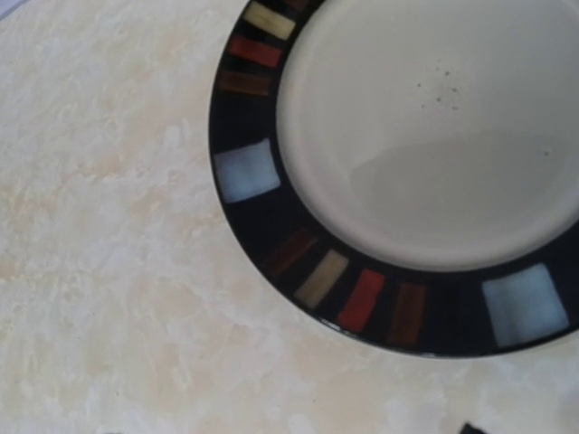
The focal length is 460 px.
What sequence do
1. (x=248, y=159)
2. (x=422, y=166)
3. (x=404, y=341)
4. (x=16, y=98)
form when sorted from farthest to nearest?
1. (x=16, y=98)
2. (x=248, y=159)
3. (x=422, y=166)
4. (x=404, y=341)

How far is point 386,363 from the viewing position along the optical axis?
0.640 feet

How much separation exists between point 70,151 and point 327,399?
25.3cm

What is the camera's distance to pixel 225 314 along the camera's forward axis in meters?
0.237

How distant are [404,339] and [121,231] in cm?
19.1

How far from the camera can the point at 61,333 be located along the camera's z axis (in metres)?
0.295

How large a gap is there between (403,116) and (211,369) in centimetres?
16.0

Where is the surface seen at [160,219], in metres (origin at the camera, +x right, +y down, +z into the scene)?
(-0.074, 0.001, 0.268)

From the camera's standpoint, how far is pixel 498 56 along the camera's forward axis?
0.189 metres

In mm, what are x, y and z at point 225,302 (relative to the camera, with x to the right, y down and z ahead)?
(-31, 44, 238)

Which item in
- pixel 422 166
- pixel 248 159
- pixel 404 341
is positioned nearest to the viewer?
pixel 404 341

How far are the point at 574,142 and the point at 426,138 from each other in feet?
0.202

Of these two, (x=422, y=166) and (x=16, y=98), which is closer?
(x=422, y=166)

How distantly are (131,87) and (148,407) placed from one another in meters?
0.208

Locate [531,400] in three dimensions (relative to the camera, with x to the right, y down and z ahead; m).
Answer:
(0.099, 0.074, 0.165)

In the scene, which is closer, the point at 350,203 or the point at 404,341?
the point at 404,341

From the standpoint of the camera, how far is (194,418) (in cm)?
23.5

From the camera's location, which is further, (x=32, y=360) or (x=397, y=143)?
(x=32, y=360)

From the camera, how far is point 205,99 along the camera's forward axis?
0.882 ft

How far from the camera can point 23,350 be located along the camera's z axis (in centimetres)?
31.4

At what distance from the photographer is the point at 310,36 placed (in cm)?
22.6

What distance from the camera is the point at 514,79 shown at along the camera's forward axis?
0.183 meters

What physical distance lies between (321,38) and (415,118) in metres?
0.066
